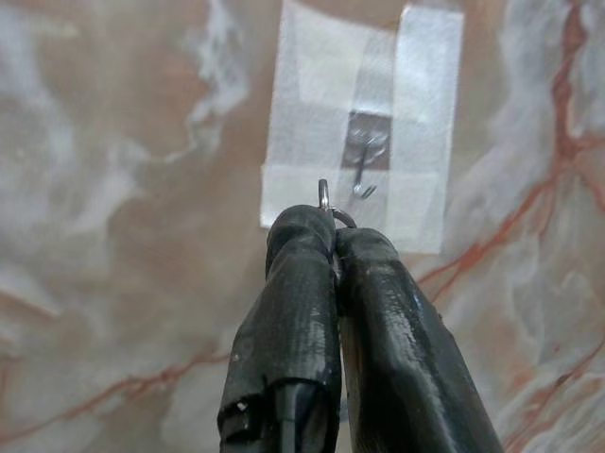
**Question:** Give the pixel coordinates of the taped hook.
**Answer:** (362,161)

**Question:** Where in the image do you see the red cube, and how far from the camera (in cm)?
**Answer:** Not in this picture

